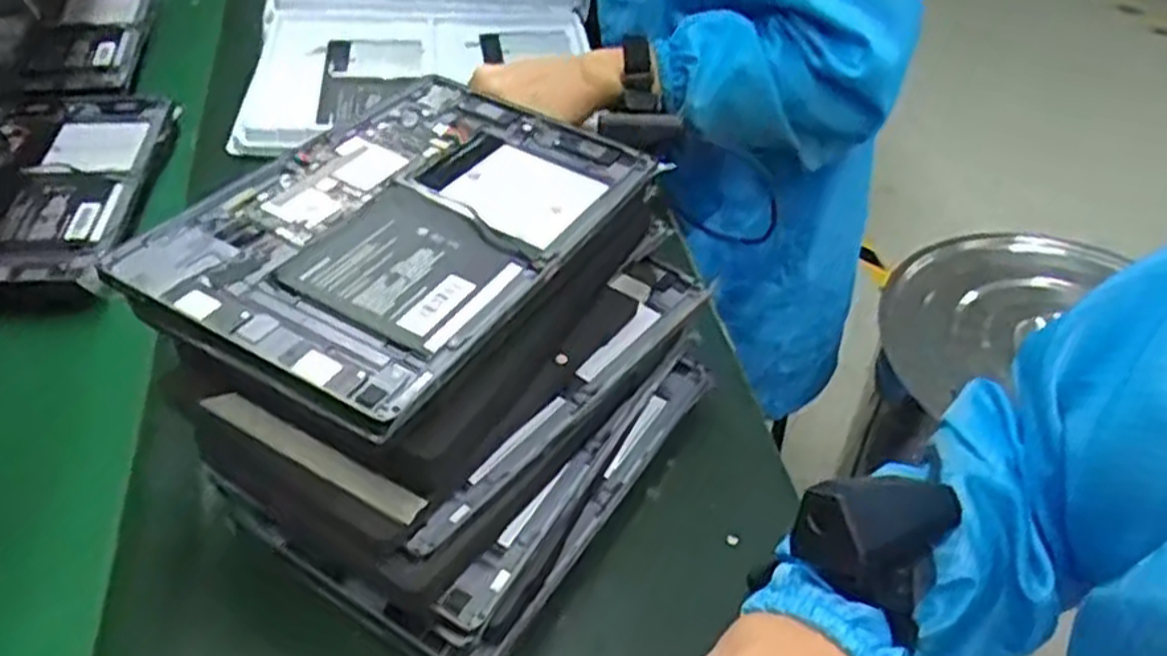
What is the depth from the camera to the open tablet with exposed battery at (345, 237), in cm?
46.7
